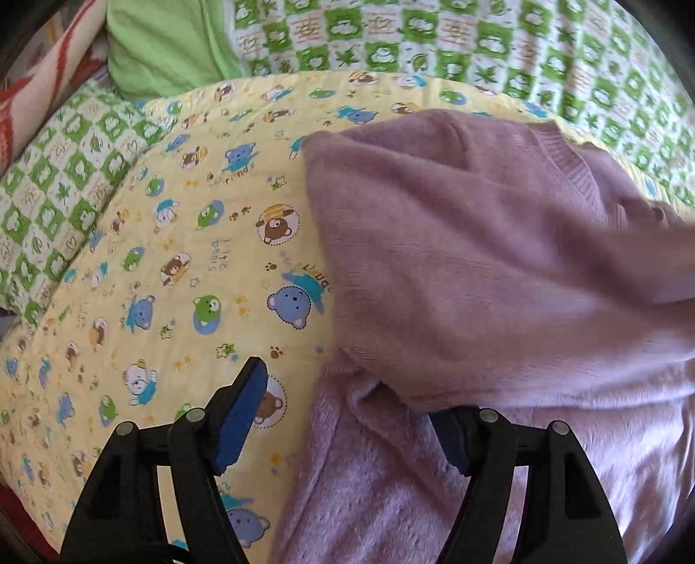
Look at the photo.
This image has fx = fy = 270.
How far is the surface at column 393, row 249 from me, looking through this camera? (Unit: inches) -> Around 4.4 inches
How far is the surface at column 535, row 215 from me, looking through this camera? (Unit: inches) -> Around 4.4 inches
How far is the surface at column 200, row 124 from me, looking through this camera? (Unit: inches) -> Around 9.1 inches
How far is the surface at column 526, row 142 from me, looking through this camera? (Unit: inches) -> Around 5.9 inches
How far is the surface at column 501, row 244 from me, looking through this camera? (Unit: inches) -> Around 4.3 inches
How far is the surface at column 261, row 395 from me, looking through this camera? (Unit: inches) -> Around 3.9 inches
